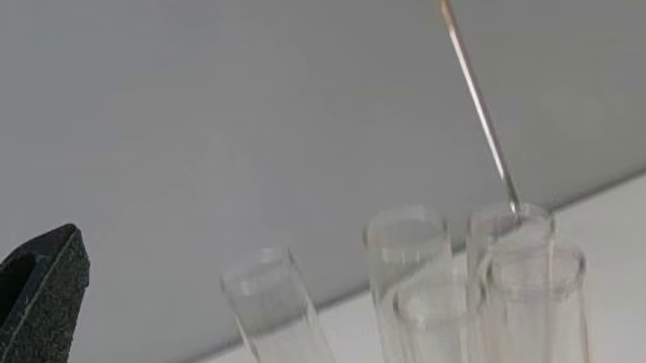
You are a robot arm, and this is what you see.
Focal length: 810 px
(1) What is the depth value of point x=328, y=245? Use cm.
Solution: Roughly 38.5 cm.
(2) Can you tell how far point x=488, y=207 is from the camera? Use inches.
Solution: Roughly 15.1 in.
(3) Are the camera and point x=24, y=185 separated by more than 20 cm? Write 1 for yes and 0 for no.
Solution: 1
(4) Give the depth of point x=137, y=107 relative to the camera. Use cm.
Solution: Roughly 33.1 cm.
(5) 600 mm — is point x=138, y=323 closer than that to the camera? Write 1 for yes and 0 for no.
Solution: 1
